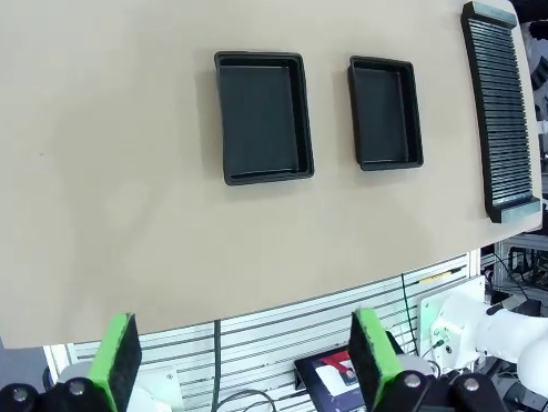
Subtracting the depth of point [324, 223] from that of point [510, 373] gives one hundred fifty-six centimetres.
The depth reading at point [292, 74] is fifty-nine centimetres.
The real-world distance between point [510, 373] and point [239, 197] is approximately two hundred fifty-eight centimetres.
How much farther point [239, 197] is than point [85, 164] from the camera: nine centimetres.
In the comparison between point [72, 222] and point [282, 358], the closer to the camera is point [72, 222].
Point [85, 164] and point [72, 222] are eight centimetres apart.
